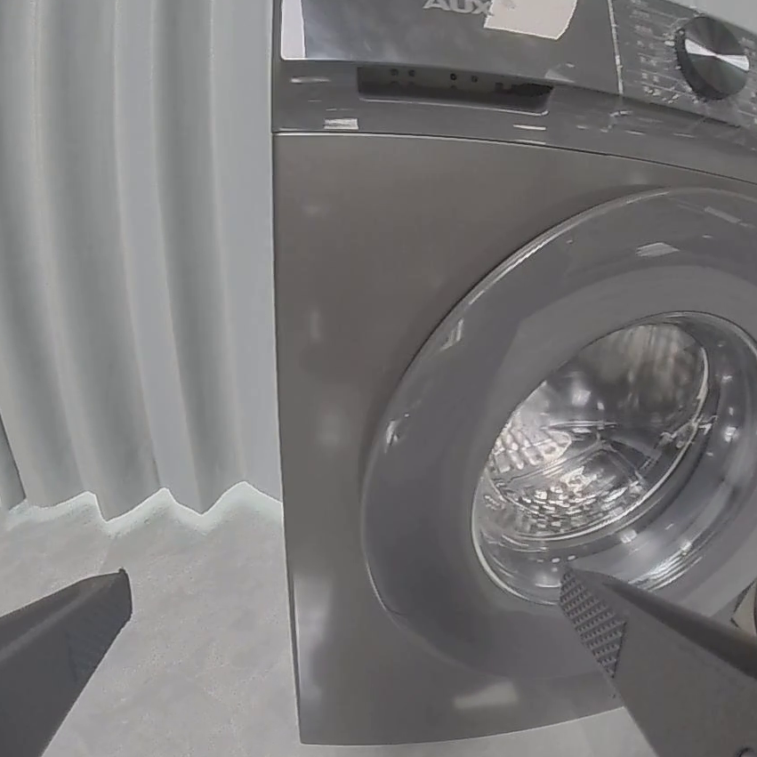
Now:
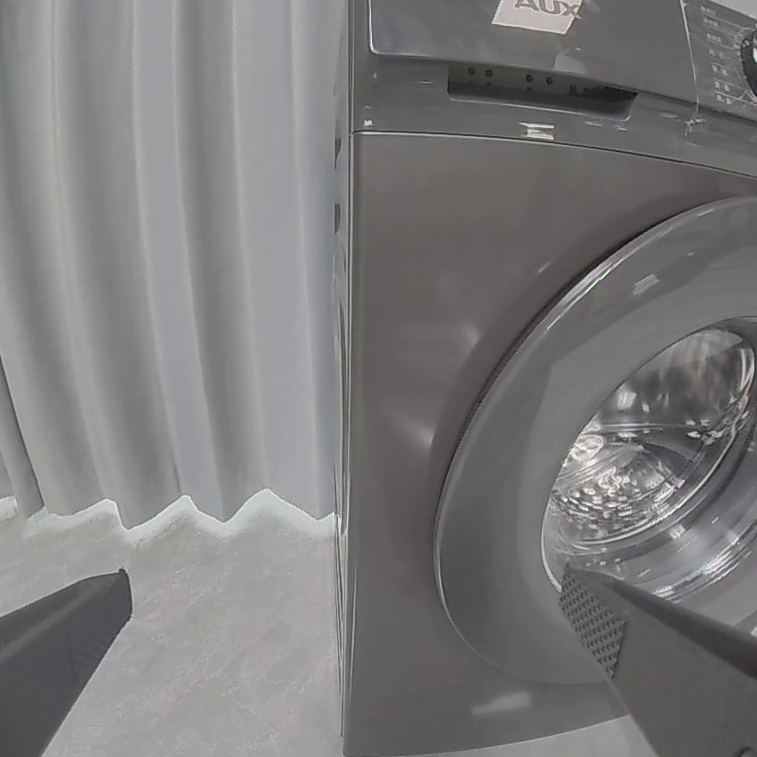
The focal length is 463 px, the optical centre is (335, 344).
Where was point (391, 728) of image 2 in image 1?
[345, 717]
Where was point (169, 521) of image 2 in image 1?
[148, 513]
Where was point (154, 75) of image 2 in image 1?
[131, 76]
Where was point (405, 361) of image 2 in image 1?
[326, 352]
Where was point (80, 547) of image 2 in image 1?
[60, 536]
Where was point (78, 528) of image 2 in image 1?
[59, 519]
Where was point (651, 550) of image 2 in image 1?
[598, 552]
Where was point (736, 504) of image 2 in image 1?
[692, 508]
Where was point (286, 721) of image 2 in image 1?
[248, 708]
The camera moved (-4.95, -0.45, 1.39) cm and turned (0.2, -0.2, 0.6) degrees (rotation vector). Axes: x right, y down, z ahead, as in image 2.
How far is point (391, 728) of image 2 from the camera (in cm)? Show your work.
Same point in image 1: (345, 717)
Lens distortion: too large to triangulate
Depth by eye ≈ 45.2 cm
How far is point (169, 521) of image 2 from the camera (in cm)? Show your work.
Same point in image 1: (148, 513)
Lens distortion: too large to triangulate
Depth by eye ≈ 94.4 cm
